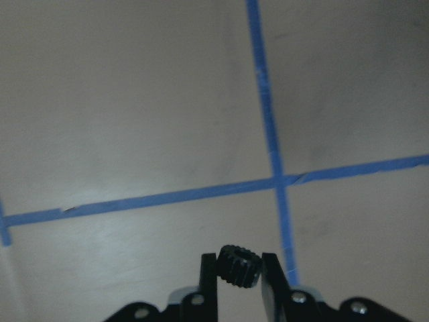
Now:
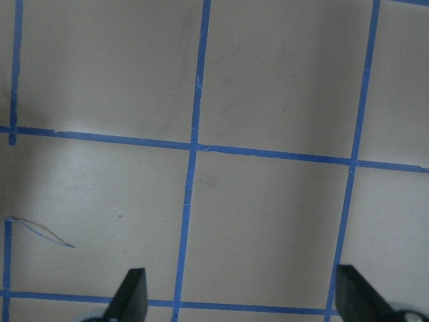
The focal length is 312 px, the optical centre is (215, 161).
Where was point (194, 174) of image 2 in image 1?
[290, 223]
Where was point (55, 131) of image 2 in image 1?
[63, 210]
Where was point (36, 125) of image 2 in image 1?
[34, 208]
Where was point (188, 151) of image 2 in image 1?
[272, 190]
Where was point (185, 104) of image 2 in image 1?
[250, 119]
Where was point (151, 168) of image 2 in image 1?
[221, 229]
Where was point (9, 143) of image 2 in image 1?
[4, 244]
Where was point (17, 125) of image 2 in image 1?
[6, 214]
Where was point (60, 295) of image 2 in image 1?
out of view
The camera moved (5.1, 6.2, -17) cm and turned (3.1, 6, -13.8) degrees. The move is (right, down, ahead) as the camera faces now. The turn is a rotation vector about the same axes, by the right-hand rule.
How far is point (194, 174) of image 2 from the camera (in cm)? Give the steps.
Match in image 1: (290, 223)
Lens distortion: small
Without the rotation = (290, 223) rotated by (-3.1, -6, 13.8) degrees = (238, 252)
Shift in y = 252 - 174 = 78 px
Pixels from centre = 252 - 161 = 91 px
Depth = (focal length * move down - pixels from centre * move ahead) / shift = (312 * 6.2 - 91 * (-17)) / 78 = (1934.4 - (-1547)) / 78 = 3481.4 / 78 = 44.6 cm
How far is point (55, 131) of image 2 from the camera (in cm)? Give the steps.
Match in image 1: (63, 210)
Lens distortion: small
Without the rotation = (63, 210) rotated by (-3.1, -6, 13.8) degrees = (9, 186)
Shift in y = 186 - 131 = 55 px
Pixels from centre = 186 - 161 = 25 px
Depth = (focal length * move down - pixels from centre * move ahead) / shift = (312 * 6.2 - 25 * (-17)) / 55 = (1934.4 - (-425)) / 55 = 2359.4 / 55 = 42.9 cm
